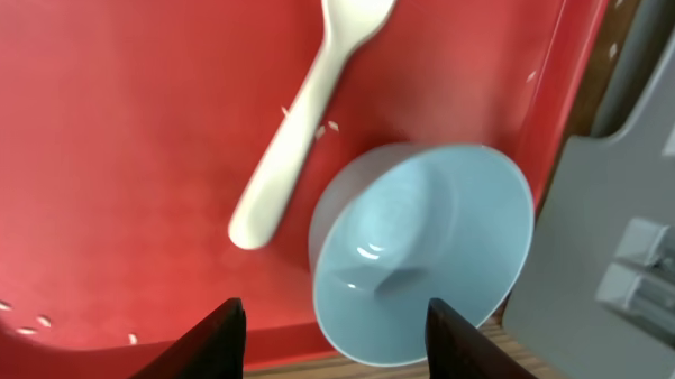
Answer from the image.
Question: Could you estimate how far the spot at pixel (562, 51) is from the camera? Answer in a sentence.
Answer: The spot at pixel (562, 51) lies at roughly 206 mm from the camera.

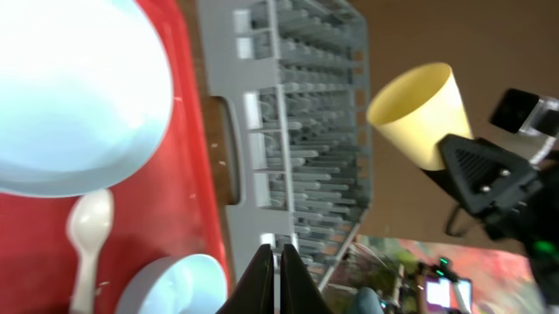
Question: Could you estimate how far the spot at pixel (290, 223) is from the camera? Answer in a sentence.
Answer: The spot at pixel (290, 223) lies at roughly 358 mm from the camera.

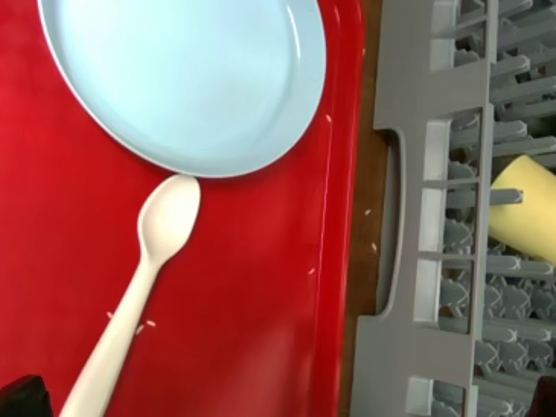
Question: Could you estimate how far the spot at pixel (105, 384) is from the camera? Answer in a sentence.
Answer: The spot at pixel (105, 384) lies at roughly 269 mm from the camera.

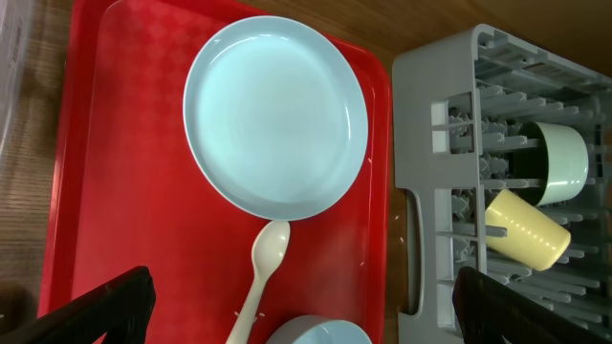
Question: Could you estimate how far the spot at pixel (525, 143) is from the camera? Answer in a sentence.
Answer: The spot at pixel (525, 143) lies at roughly 358 mm from the camera.

